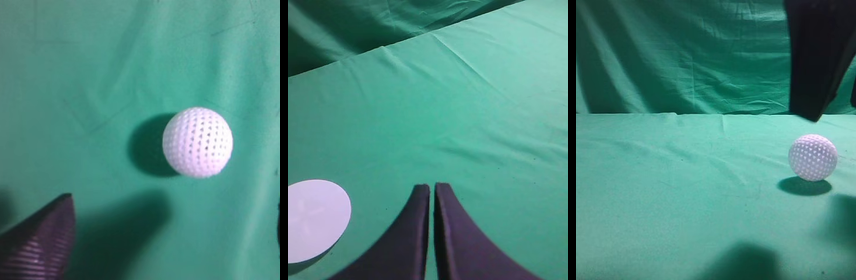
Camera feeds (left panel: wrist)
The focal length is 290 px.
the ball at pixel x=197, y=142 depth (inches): 6
